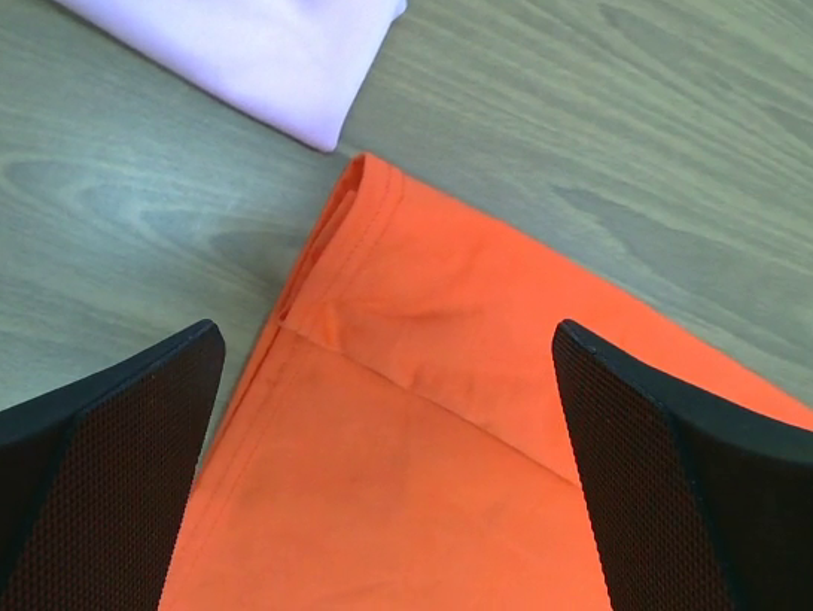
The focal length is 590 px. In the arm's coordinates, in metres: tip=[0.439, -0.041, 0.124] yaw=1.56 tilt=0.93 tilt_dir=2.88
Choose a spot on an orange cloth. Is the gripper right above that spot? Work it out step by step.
Orange cloth: pixel (390, 468)
Going straight down, the gripper lands at: (319, 308)
Offset right in the image: about 0.033 m
Offset up in the image: about -0.074 m
Image right, in the arm's axes = (cos(yaw), sin(yaw)) = (cos(1.56), sin(1.56)) = (0.011, 1.000)
Image up, in the arm's axes = (-sin(yaw), cos(yaw)) = (-1.000, 0.011)
Move = offset right * image right + offset up * image up = 0.033 * (0.011, 1.000) + (-0.074) * (-1.000, 0.011) = (0.074, 0.032) m
New position = tip + move = (0.439, -0.041) + (0.074, 0.032) = (0.513, -0.009) m
Distance to move = sqrt(0.074^2 + 0.032^2) = 0.081 m
Lined up (within 0.02 m)? 0.081 >= 0.02, so no
